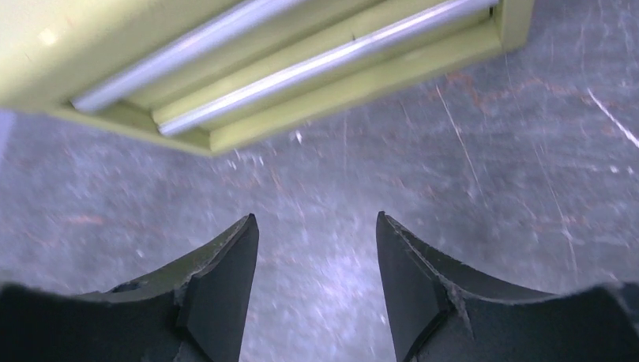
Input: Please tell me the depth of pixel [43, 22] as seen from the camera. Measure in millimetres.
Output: 144 mm
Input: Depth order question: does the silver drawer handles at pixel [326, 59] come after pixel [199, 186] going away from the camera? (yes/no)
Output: no
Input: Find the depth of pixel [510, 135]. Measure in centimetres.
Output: 22.1 cm
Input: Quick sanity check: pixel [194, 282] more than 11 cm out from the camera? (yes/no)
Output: no
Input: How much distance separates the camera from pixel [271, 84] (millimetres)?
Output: 224 mm
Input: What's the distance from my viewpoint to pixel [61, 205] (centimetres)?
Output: 44.5 cm
